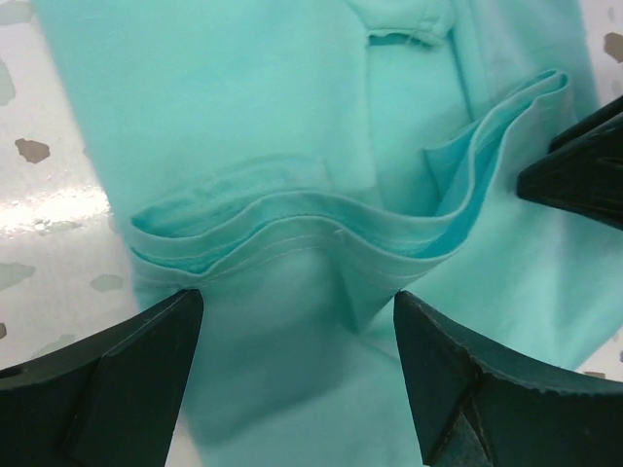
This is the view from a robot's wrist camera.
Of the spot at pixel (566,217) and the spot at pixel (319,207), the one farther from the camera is the spot at pixel (566,217).
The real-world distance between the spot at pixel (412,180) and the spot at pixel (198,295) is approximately 11 cm.
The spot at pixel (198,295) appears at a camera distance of 14 cm.
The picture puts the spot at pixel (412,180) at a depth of 18 cm.
